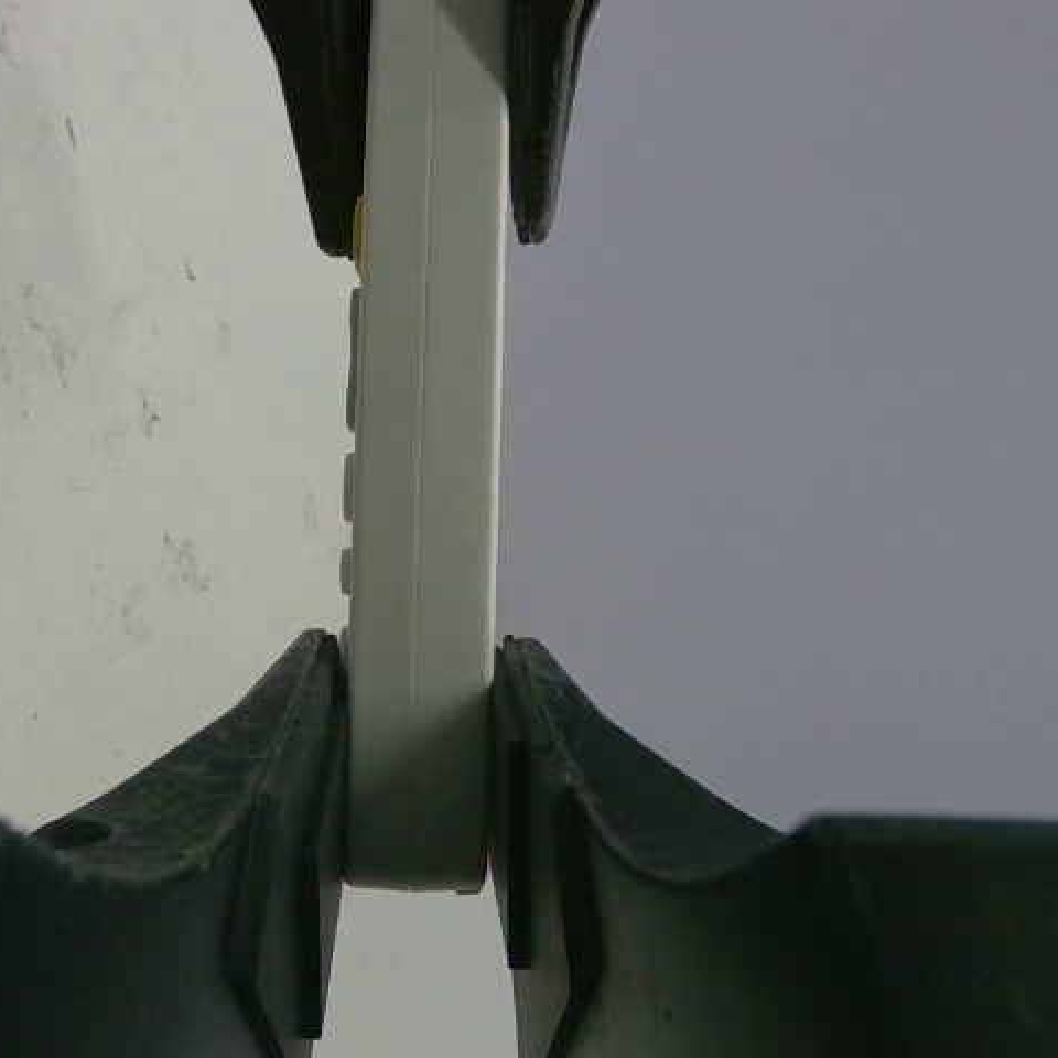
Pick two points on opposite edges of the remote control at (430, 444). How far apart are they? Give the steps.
True span ≈ 1.8 cm
Edges: (355, 441), (498, 447)
Apparent span = √((498 − 355)² + (447 − 441)²) = 143 px
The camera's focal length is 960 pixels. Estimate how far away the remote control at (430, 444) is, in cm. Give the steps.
Depth = focal length × true span ÷ apparent span = 960 × 1.8 ÷ 143 = 12.1 cm
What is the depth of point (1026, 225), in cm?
64.3
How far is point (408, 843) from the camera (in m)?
0.121
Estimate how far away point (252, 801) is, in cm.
8.0
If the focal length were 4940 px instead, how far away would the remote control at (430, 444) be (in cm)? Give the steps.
Depth = focal length × true span ÷ apparent span = 4940 × 1.8 ÷ 143 = 62.2 cm
